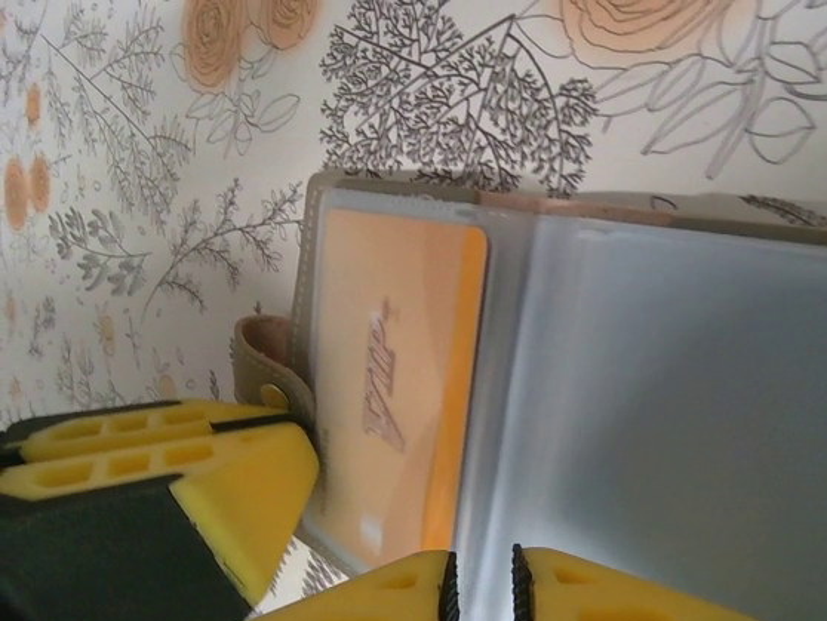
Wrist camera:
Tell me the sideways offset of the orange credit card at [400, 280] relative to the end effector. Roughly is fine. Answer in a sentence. The lateral move that lines the hand up with the orange credit card at [400, 280] is 2 cm left.
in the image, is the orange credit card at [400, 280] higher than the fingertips Yes.
